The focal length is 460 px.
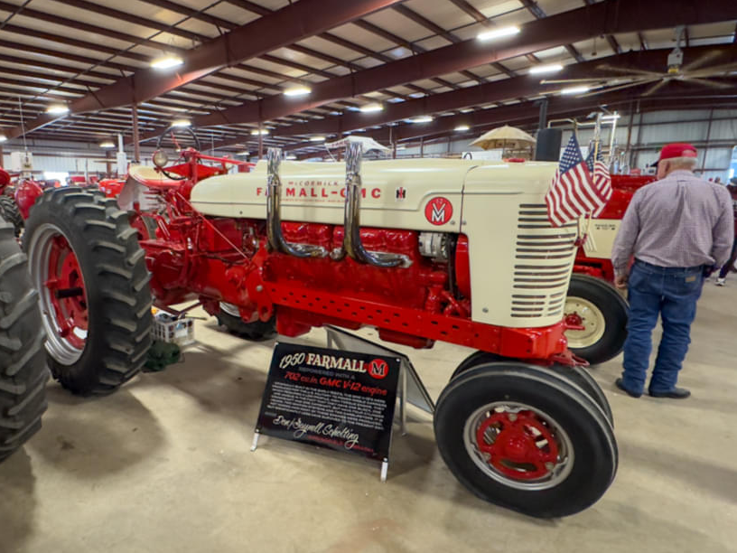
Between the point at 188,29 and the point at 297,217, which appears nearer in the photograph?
the point at 297,217

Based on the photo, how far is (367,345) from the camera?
2.51 metres

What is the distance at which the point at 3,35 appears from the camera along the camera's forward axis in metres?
8.27

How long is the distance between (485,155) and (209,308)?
590 centimetres

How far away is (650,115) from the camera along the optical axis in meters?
22.1

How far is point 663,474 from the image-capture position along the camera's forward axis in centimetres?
227

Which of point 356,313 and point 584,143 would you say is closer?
point 356,313

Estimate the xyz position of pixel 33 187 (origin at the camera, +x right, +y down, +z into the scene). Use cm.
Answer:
(-561, -149, 747)

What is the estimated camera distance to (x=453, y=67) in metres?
9.65

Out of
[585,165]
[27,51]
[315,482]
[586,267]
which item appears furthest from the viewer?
[27,51]

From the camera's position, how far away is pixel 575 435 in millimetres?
1771

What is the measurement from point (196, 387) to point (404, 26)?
8.08 meters

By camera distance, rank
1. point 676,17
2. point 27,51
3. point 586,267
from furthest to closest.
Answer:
point 27,51, point 676,17, point 586,267

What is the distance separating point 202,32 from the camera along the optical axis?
28.7 ft

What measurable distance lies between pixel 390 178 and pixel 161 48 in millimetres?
9435

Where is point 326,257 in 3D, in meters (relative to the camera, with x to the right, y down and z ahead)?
(-0.22, -0.10, 2.34)

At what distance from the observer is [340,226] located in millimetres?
2313

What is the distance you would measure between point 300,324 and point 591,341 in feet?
8.02

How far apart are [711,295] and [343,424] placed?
21.6ft

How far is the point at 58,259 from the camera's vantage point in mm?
2971

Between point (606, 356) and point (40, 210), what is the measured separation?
4.14m

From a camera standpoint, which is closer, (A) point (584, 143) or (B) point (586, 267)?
(B) point (586, 267)

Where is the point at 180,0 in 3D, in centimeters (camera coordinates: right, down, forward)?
(-303, -442, 723)
